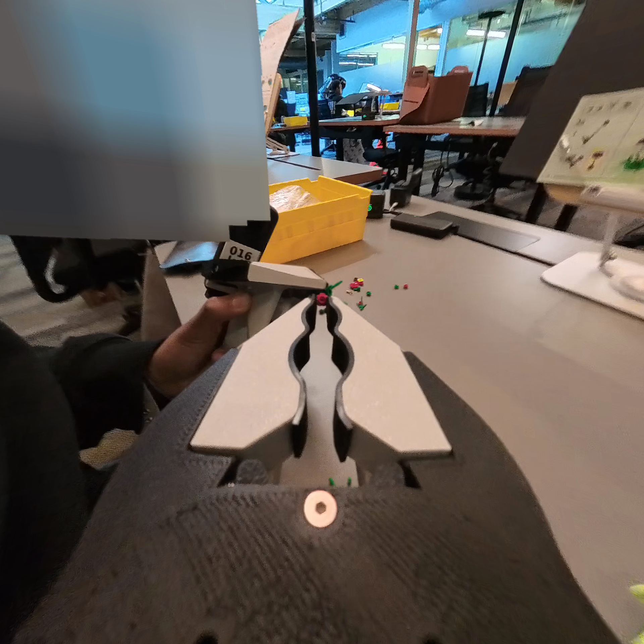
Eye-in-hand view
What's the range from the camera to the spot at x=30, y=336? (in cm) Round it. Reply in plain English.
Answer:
The z-distance from the camera to the spot at x=30, y=336 is 149 cm.
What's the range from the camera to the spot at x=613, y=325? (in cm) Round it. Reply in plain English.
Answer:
The z-distance from the camera to the spot at x=613, y=325 is 35 cm.
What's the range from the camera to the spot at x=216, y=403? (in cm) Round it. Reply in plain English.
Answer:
The z-distance from the camera to the spot at x=216, y=403 is 7 cm.
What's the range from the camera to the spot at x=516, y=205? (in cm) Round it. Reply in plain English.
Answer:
The z-distance from the camera to the spot at x=516, y=205 is 268 cm.
